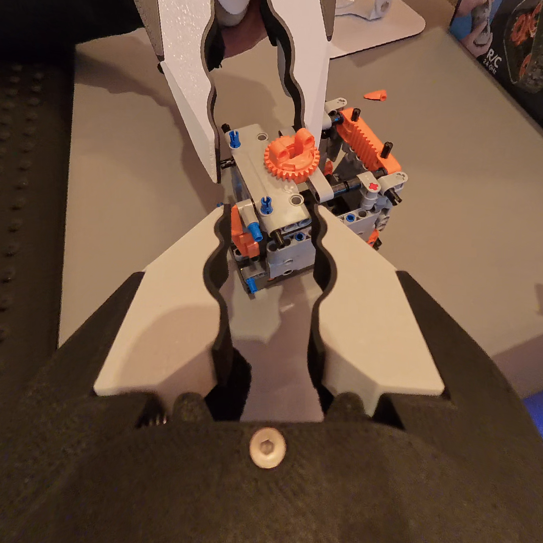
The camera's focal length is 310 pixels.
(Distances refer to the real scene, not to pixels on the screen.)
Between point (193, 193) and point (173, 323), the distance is 21.6 centimetres.
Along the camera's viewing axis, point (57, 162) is 27.3 centimetres out.
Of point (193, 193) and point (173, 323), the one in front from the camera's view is point (173, 323).
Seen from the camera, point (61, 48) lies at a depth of 31.4 centimetres.
